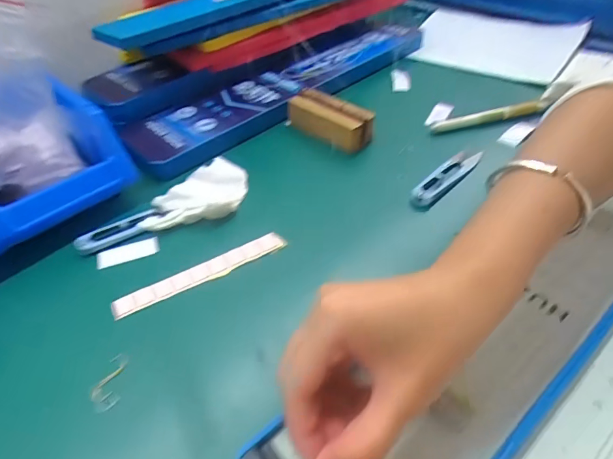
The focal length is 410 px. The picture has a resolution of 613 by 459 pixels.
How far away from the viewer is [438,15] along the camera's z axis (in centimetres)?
66.9

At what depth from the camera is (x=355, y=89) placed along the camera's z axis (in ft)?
1.758

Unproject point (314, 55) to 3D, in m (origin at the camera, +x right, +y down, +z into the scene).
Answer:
(0.009, -0.231, 0.543)

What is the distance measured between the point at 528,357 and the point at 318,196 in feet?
0.979

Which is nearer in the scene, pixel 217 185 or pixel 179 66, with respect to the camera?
pixel 217 185

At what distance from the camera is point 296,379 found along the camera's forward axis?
198 millimetres

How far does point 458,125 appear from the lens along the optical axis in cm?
46.5

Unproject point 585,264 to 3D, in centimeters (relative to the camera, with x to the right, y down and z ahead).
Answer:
(20.1, 2.5, 32.4)

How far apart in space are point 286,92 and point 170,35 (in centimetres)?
14.5

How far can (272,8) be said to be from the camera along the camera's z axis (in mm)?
476

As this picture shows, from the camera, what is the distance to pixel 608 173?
27.4 centimetres

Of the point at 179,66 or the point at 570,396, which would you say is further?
the point at 179,66

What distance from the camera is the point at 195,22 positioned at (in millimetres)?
414

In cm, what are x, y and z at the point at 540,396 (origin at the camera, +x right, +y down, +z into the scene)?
(13.2, 9.5, 25.1)

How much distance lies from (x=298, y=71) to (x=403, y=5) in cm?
24.8

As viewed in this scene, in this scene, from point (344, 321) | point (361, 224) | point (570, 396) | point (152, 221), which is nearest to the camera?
point (344, 321)

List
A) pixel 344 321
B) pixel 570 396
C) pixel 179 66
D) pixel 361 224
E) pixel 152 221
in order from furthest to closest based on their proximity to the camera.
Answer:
pixel 361 224 > pixel 179 66 > pixel 152 221 > pixel 570 396 > pixel 344 321

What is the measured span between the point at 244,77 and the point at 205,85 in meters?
0.051

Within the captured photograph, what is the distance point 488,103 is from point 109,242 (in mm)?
522

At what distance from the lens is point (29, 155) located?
0.332m

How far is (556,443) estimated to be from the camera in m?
0.233

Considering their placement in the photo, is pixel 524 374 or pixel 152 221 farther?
pixel 152 221

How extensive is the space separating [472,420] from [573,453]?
4.8 cm
